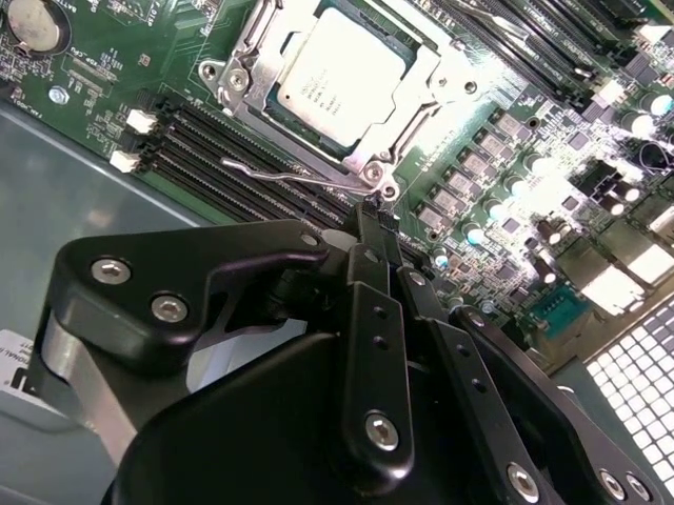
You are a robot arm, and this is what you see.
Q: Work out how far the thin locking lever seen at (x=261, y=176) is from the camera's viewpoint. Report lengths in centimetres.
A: 19.3 cm, roughly.
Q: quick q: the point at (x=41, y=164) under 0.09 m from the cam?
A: no
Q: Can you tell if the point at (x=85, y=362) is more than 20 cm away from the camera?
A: no
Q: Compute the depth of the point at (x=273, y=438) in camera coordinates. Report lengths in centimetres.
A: I'd say 6.4 cm.
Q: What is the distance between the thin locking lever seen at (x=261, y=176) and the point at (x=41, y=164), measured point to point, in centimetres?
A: approx 10.0 cm
